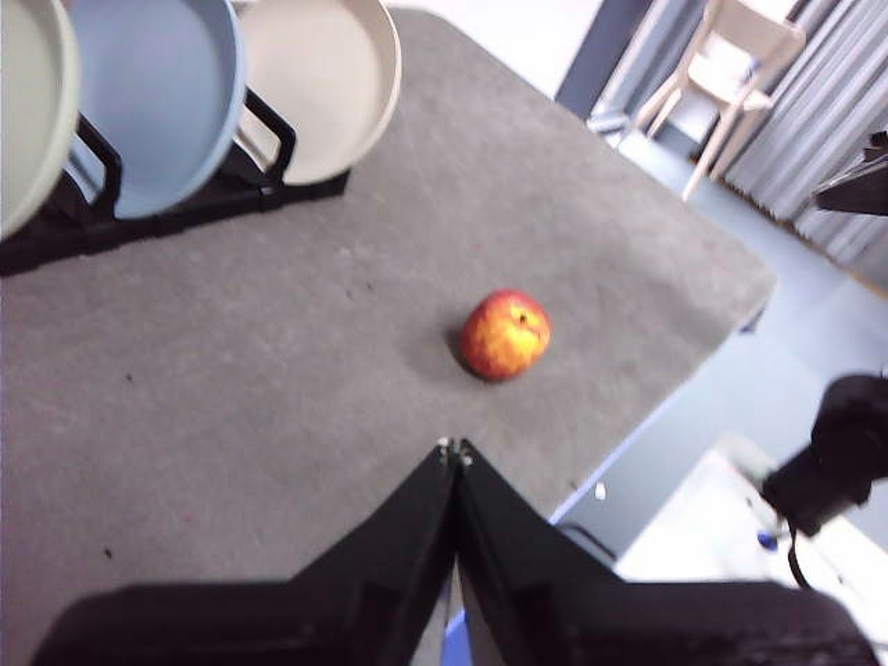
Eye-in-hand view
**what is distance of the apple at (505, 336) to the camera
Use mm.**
That's 511 mm.

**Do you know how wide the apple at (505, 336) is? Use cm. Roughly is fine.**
Around 8 cm across.

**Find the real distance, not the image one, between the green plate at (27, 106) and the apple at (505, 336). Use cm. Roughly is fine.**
Roughly 36 cm.

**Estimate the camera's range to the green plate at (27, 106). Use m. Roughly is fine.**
It's 0.40 m away.

